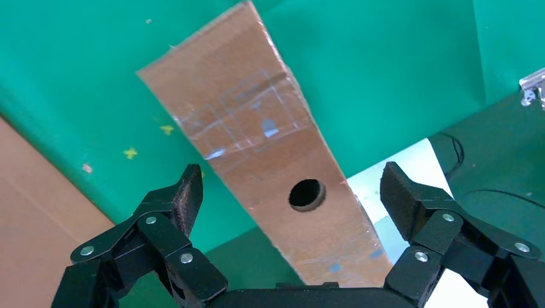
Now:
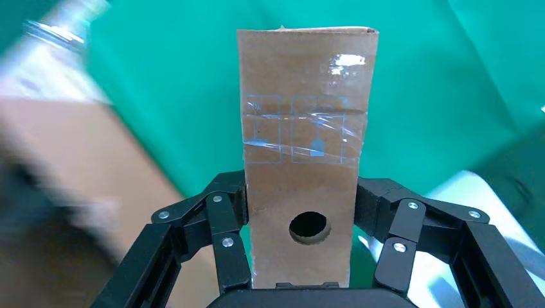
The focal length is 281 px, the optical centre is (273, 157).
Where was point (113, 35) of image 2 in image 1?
out of view
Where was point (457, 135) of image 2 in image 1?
[421, 99]
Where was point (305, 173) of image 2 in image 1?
moved
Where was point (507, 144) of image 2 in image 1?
[472, 115]
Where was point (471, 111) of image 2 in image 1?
[443, 71]
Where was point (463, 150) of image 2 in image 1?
[424, 118]
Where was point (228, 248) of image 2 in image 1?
on the gripper
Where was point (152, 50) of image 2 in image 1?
out of view
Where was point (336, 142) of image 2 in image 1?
moved
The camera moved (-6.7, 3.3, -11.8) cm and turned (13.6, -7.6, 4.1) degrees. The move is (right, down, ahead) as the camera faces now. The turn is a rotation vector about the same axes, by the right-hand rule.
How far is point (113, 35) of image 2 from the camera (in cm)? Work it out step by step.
Match in image 1: out of view, so can't triangulate
Depth ≈ 41.5 cm
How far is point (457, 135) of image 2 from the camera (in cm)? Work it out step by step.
Match in image 1: (421, 99)
Lens distortion: small
Corrected for the turn = (421, 99) rotated by (-13.6, 7.6, -4.1) degrees = (465, 152)
Parallax in y = 152 - 135 = 17 px
Pixels from centre = 152 - 157 = -5 px
Depth = (focal length × move down - pixels from centre × move ahead) / parallax = (281 × 3.3 - (-5) × (-11.8)) / 17 = (927.3 - 59) / 17 = 868.3 / 17 = 51.1 cm
